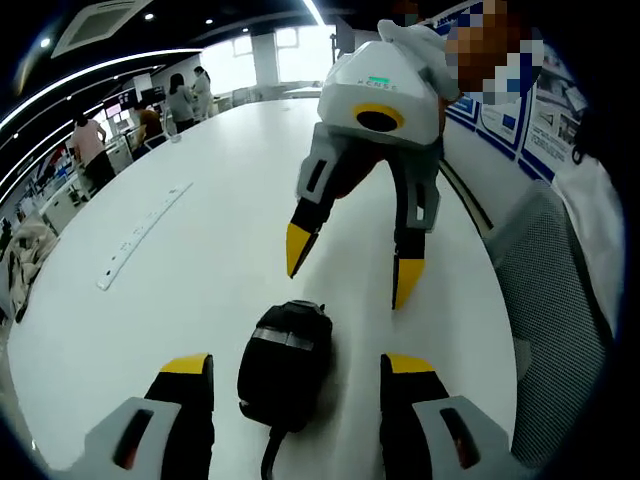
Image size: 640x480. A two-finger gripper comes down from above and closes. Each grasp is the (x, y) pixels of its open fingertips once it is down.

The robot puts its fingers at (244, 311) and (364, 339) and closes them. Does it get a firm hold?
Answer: Yes

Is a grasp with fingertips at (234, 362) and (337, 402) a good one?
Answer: Yes

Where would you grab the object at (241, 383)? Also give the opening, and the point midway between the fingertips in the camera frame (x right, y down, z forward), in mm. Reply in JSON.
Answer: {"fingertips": [[238, 360], [343, 361]], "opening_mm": 67, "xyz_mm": [-10, 68, 119]}

